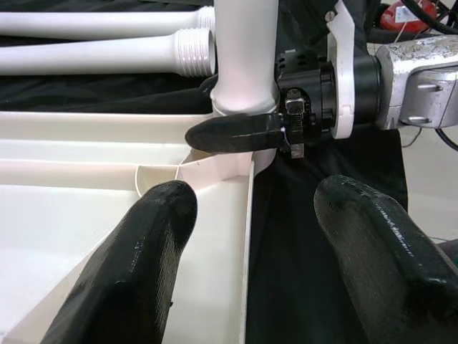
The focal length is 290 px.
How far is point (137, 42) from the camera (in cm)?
31.0
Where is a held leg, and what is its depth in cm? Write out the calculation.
Position in the image: (246, 50)
Opposite edges: (217, 57), (275, 57)
Span in pixels = 275 - 217 = 58 px
Actual span: about 3.8 cm
Distance from the camera = focal length * actual span / span in pixels = 290 * 3.8 / 58 = 19.0 cm
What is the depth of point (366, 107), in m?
0.196
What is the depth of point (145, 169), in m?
0.214
